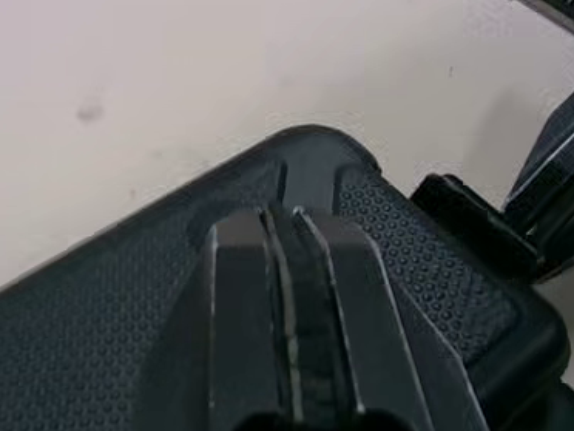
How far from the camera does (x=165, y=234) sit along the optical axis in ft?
0.411

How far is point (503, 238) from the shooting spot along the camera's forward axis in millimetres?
120

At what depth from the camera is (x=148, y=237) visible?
12.5cm

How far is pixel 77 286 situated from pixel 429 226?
70mm

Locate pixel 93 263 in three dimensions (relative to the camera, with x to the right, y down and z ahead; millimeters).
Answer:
(-39, 10, 122)

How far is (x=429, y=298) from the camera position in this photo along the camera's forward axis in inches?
4.18

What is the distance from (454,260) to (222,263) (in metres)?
0.057

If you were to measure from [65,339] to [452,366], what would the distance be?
74mm

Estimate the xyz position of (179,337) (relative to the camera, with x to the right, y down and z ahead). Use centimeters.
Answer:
(-1.2, 1.3, 6.5)

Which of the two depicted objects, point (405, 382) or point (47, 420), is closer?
point (405, 382)

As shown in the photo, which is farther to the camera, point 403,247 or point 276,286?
point 403,247

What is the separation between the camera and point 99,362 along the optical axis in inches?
4.10

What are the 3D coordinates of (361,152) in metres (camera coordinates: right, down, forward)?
(0.017, -0.014, 0.138)

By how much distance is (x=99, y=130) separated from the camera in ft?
0.746

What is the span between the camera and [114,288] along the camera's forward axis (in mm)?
116

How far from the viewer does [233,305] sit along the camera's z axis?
0.065 metres

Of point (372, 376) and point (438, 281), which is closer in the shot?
point (372, 376)

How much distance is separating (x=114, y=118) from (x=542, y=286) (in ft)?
0.525

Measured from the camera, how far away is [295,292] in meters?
0.068

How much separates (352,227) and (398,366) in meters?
0.024
